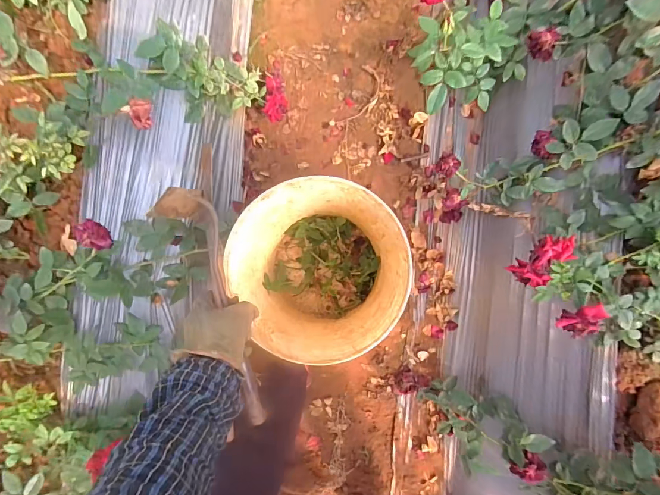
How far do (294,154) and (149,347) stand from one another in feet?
1.880

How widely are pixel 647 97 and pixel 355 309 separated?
652 mm

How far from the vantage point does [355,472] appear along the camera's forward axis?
0.894 m

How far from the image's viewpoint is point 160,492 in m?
0.272

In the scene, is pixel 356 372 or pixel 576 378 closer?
pixel 576 378

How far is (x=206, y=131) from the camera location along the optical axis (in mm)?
851

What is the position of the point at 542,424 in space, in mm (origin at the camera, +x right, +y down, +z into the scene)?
(417, 350, 700)

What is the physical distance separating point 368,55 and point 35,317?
932mm

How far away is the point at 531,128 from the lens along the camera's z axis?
0.784m

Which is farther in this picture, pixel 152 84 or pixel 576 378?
pixel 152 84

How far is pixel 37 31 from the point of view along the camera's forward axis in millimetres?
732

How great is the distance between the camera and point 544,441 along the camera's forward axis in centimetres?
63.8

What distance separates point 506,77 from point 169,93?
700 mm

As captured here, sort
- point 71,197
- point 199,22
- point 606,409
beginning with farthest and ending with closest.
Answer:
1. point 199,22
2. point 71,197
3. point 606,409

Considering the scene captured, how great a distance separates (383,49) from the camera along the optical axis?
94.7 cm

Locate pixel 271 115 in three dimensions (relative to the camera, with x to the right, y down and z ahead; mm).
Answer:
(-138, -302, 848)

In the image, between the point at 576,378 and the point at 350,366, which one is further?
the point at 350,366

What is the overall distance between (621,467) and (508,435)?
0.578ft

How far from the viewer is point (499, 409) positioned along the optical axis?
754 millimetres

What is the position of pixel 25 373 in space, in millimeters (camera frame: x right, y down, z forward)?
(-631, 263, 708)

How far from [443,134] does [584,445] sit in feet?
2.346

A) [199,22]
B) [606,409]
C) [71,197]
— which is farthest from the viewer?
[199,22]

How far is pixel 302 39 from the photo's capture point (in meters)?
0.973
